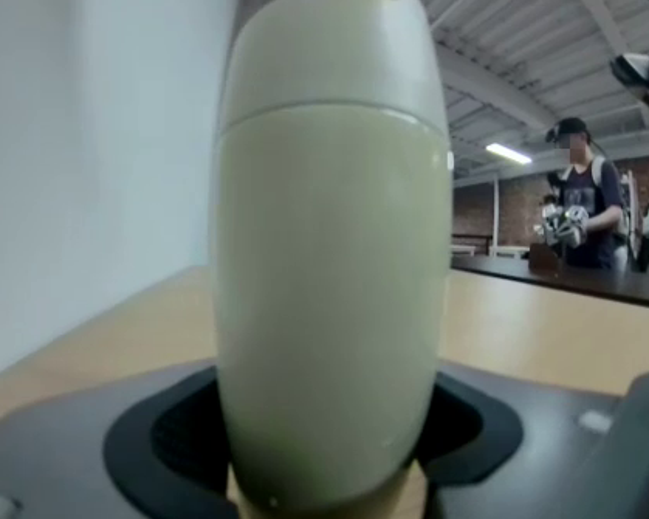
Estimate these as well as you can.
> What's the distance to the spot at (508, 101) from the camera position?
[A] 201 cm [B] 367 cm [C] 111 cm
[A] 201 cm
> Based on this photo, what's the distance between the spot at (488, 89) and the spot at (508, 101)?
[A] 39 cm [B] 10 cm [C] 20 cm [D] 5 cm
[A] 39 cm
> How far are the spot at (338, 462) and the spot at (470, 270) from each other?
[A] 38 cm [B] 100 cm [C] 24 cm [D] 62 cm
[B] 100 cm
> Let me know the depth of the spot at (504, 81).
[A] 199 cm [B] 139 cm
[A] 199 cm
> Depth of the spot at (470, 270) from the viewer?
[A] 87 cm [B] 20 cm [C] 10 cm [D] 42 cm
[A] 87 cm
> Can you tell if the spot at (338, 462) is closer to the camera than the spot at (488, 89)?
[A] No [B] Yes
[B] Yes
> What's the z-distance of the spot at (446, 59) from the camera?
[A] 116 cm [B] 173 cm
[B] 173 cm
